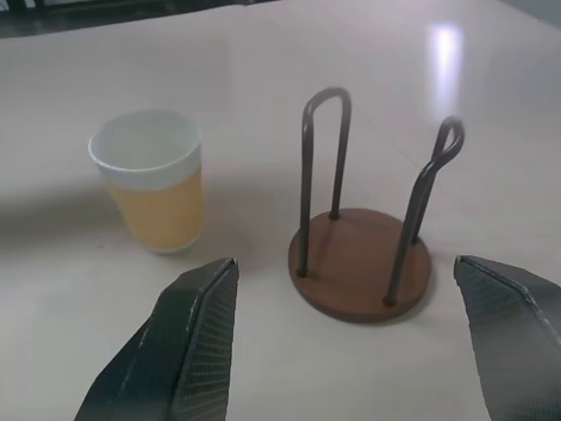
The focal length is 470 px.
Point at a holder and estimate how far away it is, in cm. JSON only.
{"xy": [357, 261], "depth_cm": 34.1}
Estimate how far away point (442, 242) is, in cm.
36.0
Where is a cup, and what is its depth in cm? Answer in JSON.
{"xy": [145, 178], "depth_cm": 29.7}
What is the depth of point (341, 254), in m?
0.345
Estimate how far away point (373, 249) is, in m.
0.349
